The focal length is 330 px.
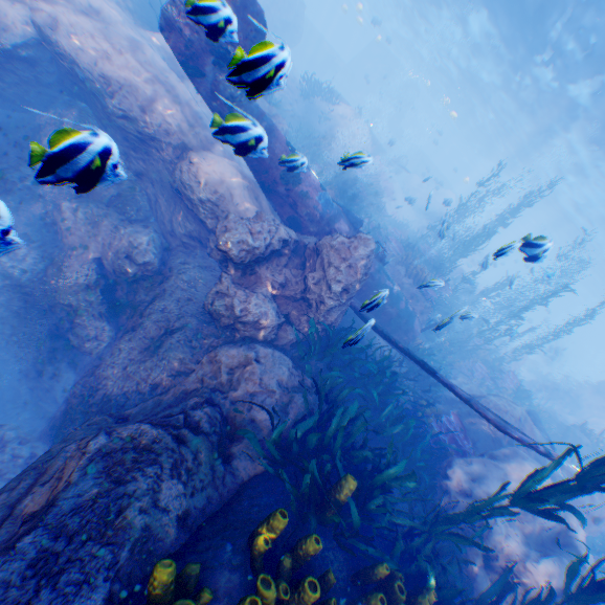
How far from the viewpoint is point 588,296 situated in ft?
182

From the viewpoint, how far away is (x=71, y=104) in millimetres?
9238

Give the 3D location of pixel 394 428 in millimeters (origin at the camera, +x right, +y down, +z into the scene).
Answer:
(1900, 2600, 6844)

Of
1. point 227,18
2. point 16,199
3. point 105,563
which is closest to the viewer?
point 105,563

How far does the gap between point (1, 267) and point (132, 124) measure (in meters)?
5.02

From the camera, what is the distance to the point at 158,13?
11866mm

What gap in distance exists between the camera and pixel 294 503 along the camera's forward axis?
4020 mm

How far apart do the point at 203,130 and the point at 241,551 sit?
8840 mm

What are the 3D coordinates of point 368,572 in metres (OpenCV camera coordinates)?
(0.77, 3.09, 3.80)

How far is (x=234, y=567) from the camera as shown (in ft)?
10.3

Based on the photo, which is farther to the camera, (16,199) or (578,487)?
(16,199)

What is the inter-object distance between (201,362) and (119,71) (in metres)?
7.26

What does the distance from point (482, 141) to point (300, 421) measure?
50817 millimetres

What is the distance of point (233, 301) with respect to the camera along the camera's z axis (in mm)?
6472

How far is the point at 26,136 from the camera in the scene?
9.40 metres

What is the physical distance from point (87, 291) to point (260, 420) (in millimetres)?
6072

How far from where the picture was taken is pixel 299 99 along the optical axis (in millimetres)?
20974

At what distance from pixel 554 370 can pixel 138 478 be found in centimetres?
5989

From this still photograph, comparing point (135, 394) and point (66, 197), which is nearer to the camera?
point (135, 394)

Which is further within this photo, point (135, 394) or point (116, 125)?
point (116, 125)

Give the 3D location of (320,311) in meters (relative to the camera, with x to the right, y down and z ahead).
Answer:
(0.40, 0.19, 7.12)

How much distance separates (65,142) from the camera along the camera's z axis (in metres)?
2.28

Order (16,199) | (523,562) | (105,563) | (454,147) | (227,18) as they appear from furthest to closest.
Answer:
1. (454,147)
2. (16,199)
3. (523,562)
4. (227,18)
5. (105,563)
